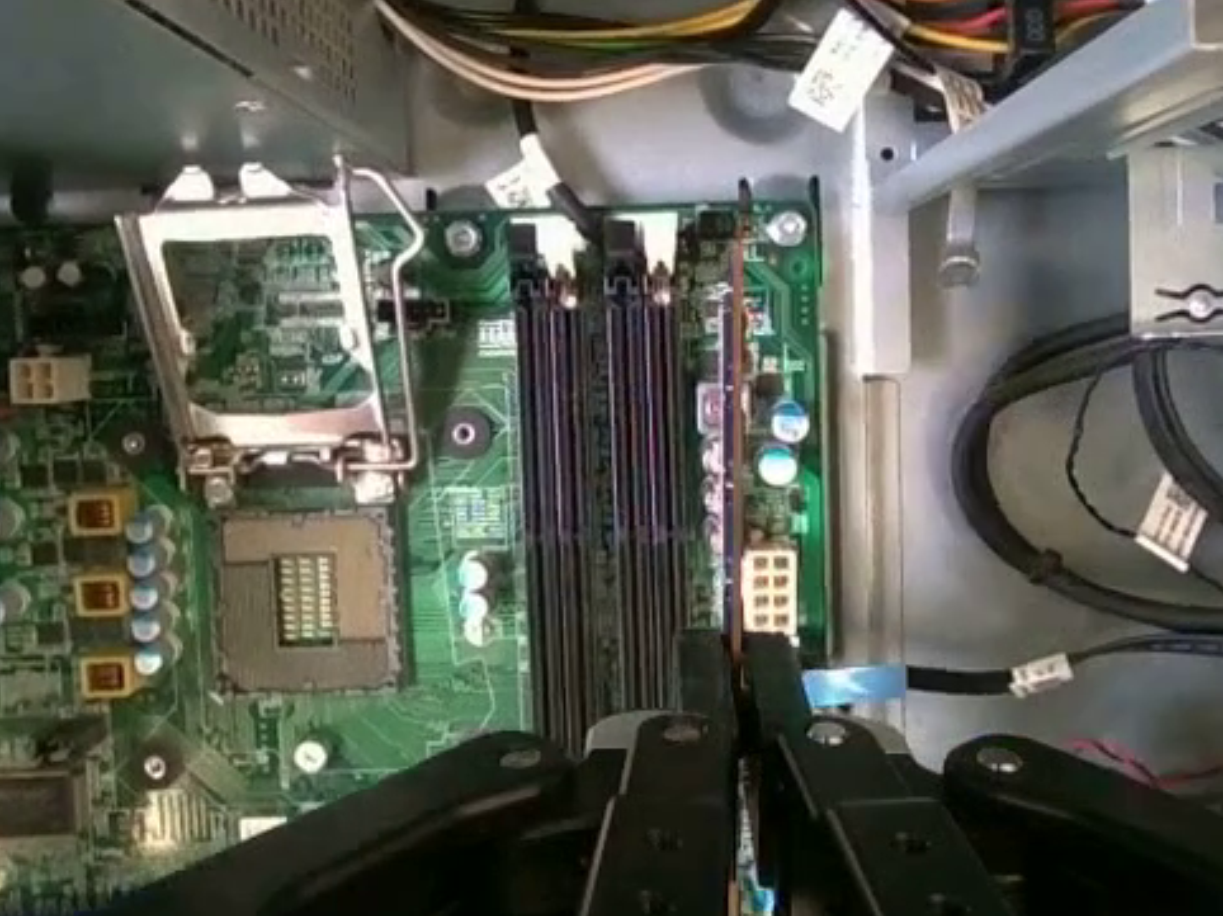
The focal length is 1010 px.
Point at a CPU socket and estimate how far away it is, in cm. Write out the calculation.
Position in the image: (285, 589)
Endpoints: (218, 605), (396, 599)
Apparent size = sqrt((396 - 218)^2 + (605 - 599)^2) = 178 px
True size ≈ 4.0 cm
Distance = focal length * true size / apparent size = 1010 * 4.0 / 178 = 22.7 cm
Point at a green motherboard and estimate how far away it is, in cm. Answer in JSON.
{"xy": [1, 615], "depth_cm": 22.0}
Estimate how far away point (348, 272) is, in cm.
20.2
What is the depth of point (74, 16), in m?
0.110
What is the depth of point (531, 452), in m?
0.222
